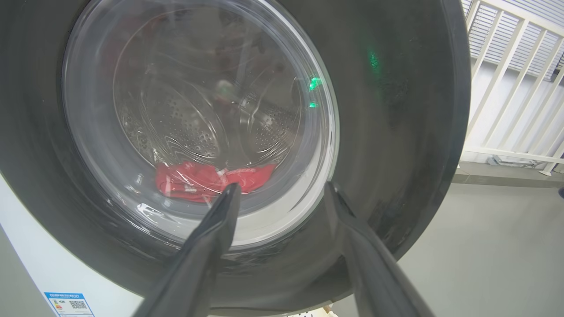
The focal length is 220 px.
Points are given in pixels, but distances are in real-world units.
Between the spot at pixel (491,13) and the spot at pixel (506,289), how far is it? My estimate is 125.6 centimeters.
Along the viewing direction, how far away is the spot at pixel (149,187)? 32.8 centimeters or so.
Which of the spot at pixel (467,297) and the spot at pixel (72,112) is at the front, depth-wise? The spot at pixel (72,112).
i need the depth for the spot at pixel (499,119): It's roughly 123.8 centimeters from the lens.
